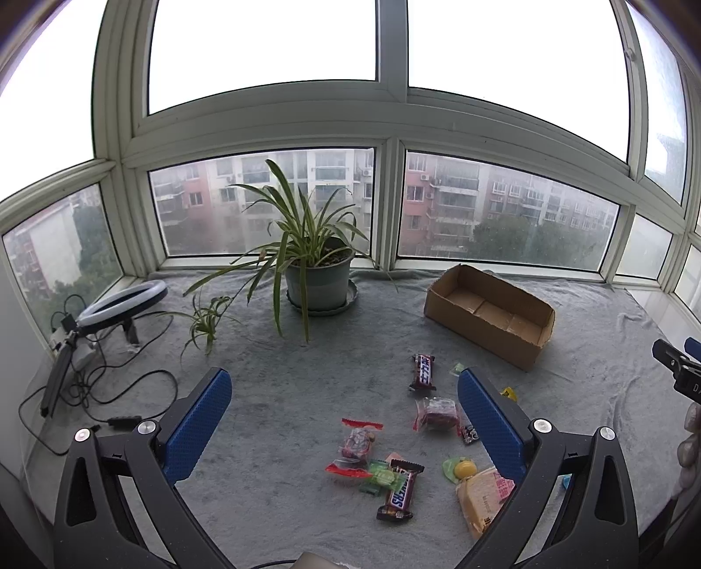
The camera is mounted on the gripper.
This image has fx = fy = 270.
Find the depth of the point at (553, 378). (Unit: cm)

Approximately 37.3 centimeters.

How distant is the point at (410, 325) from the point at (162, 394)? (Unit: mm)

approx 474 millimeters

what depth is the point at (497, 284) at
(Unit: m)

Its depth is about 0.548 meters.

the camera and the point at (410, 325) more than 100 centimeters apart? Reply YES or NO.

NO.

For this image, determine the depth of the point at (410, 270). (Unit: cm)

Close to 66.7 centimeters.

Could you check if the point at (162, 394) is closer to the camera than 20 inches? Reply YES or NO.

YES.

